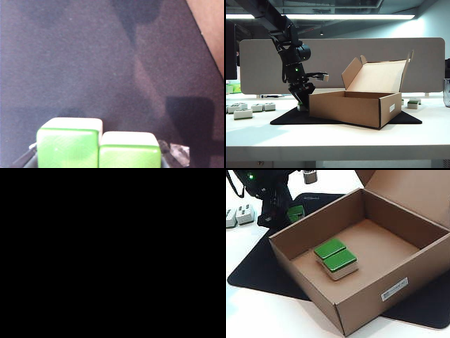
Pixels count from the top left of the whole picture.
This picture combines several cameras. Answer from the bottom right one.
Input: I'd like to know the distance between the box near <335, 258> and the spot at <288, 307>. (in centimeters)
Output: 10 cm.
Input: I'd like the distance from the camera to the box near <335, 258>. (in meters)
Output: 0.55 m.
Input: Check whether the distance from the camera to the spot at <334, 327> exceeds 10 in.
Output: Yes.
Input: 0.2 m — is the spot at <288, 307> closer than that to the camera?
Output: No.
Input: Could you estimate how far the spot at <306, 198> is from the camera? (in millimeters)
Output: 762 mm.
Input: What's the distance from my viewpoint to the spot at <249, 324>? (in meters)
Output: 0.52 m.
